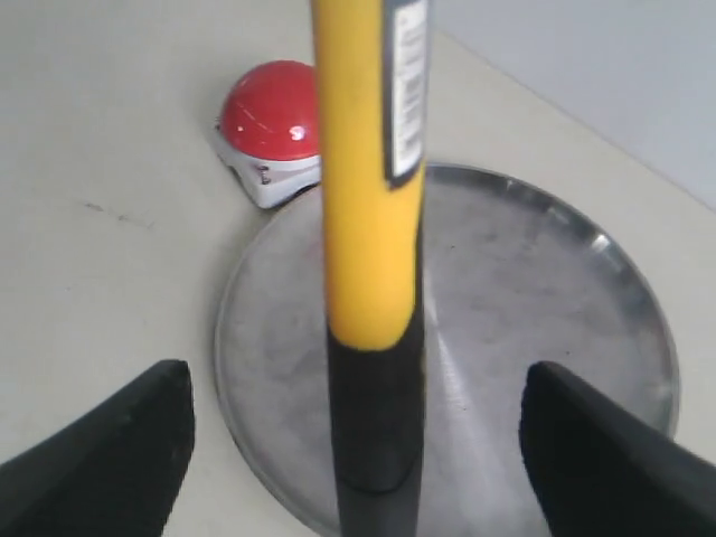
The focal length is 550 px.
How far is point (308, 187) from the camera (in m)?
0.41
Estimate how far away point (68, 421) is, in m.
0.31
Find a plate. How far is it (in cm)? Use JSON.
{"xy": [537, 303], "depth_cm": 36.6}
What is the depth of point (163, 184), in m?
0.42
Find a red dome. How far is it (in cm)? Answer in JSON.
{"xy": [274, 110], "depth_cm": 38.2}
